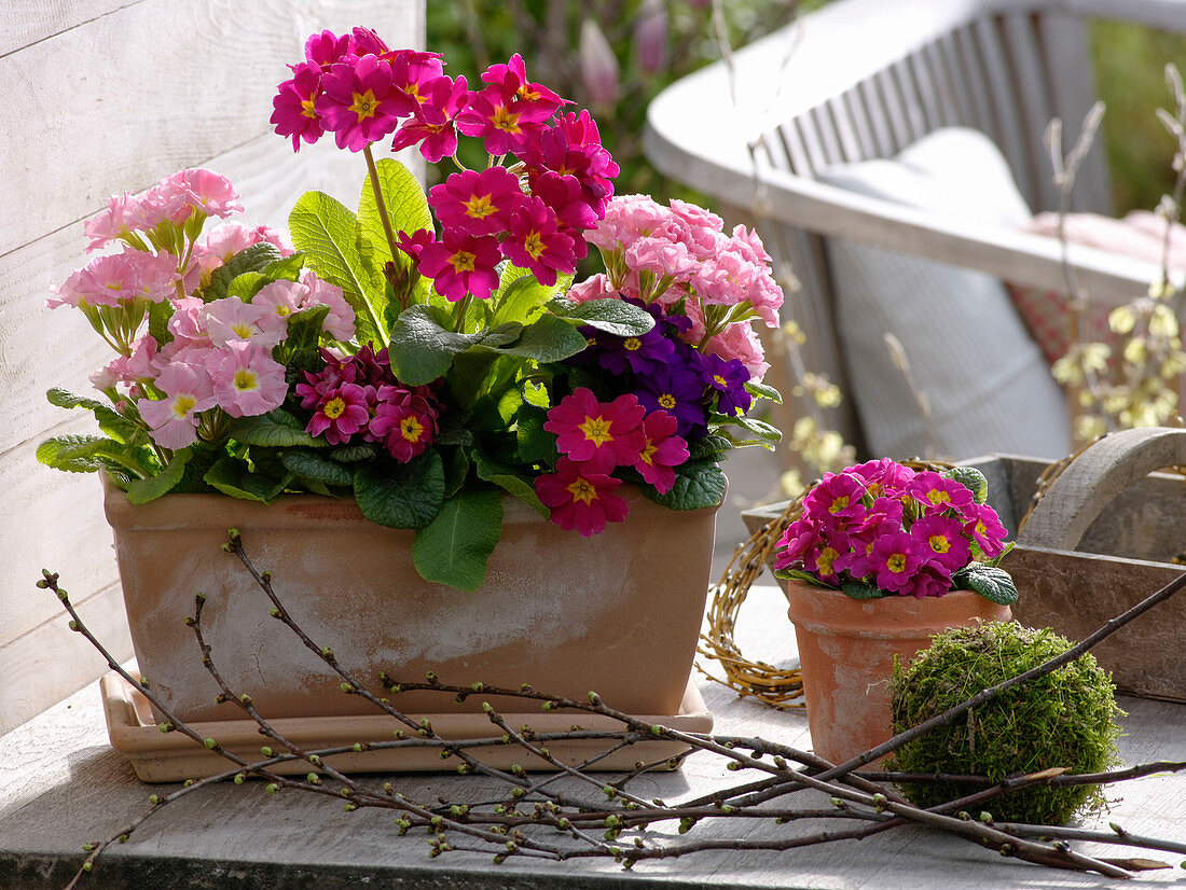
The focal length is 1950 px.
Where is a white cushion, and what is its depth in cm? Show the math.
Position in the image: (943, 317)
Edges: (908, 149), (971, 456)
Apparent size = √((971 − 908)² + (456 − 149)²) = 313 px
Real size ≈ 36.1 cm
Depth = focal length × real size ÷ apparent size = 1950 × 36.1 ÷ 313 = 224.9 cm
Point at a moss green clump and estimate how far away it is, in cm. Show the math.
Position in the image: (1006, 722)
Edges: (890, 689), (1117, 752)
Apparent size = √((1117 − 890)² + (752 − 689)²) = 236 px
Real size ≈ 11.4 cm
Depth = focal length × real size ÷ apparent size = 1950 × 11.4 ÷ 236 = 94.2 cm
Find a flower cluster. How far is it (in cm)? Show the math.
Position in the image: (436, 123)
Edges: (305, 57), (582, 230)
Apparent size = √((582 − 305)² + (230 − 57)²) = 327 px
Real size ≈ 16.0 cm
Depth = focal length × real size ÷ apparent size = 1950 × 16.0 ÷ 327 = 95.4 cm
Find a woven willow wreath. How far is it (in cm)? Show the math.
Position in the image: (730, 607)
Edges: (725, 685), (902, 462)
Apparent size = √((902 − 725)² + (685 − 462)²) = 285 px
Real size ≈ 17.0 cm
Depth = focal length × real size ÷ apparent size = 1950 × 17.0 ÷ 285 = 116.3 cm
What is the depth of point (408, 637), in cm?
101.7
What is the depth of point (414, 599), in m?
1.013
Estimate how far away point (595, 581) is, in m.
1.016
